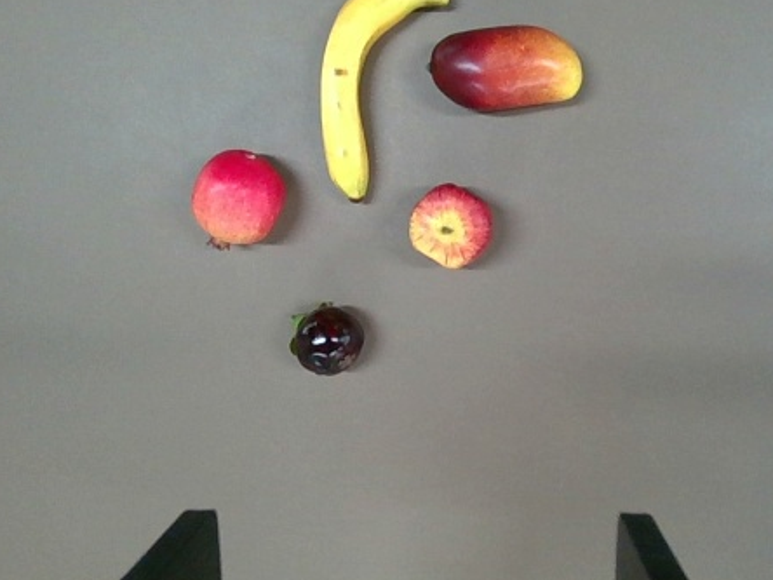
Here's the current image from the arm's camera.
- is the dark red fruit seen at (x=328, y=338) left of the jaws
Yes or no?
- Yes
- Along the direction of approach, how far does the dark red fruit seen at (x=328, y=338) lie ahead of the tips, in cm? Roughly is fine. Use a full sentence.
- In the gripper's forward direction, the gap from the tips to the dark red fruit seen at (x=328, y=338) measures 42 centimeters.
